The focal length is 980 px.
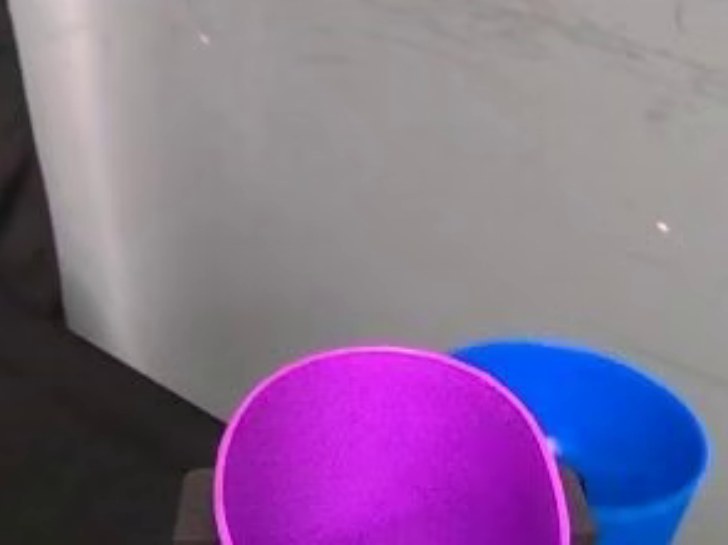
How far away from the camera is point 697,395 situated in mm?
628

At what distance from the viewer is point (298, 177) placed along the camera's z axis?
2.569 ft

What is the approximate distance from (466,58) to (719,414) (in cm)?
27.4

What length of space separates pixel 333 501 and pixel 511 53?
0.484 m

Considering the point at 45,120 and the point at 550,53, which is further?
the point at 45,120

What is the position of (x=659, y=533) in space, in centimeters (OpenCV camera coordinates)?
(5.8, 5.1, 20.0)

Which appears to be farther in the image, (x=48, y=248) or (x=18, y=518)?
(x=48, y=248)

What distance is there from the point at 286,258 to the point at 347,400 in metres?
0.669

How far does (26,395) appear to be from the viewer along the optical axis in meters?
0.492

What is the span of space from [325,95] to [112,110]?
28.0 cm

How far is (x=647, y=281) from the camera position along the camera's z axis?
61.7 cm

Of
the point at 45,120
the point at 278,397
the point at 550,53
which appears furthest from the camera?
the point at 45,120

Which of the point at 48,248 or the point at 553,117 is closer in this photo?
the point at 553,117

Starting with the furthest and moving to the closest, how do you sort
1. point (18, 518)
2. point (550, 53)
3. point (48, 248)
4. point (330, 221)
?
1. point (48, 248)
2. point (330, 221)
3. point (550, 53)
4. point (18, 518)

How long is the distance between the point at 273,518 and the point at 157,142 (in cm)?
75.3

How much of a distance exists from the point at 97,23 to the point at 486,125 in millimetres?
423

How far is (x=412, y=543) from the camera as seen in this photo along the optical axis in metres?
0.178

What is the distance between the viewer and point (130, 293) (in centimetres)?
102.0

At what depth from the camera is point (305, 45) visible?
0.721m

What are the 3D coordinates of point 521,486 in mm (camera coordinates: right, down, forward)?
(25, 34, 160)

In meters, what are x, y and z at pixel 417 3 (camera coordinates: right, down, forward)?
(0.035, -0.180, 0.643)

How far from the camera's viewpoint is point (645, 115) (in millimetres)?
574

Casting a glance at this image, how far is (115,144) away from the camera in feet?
3.050
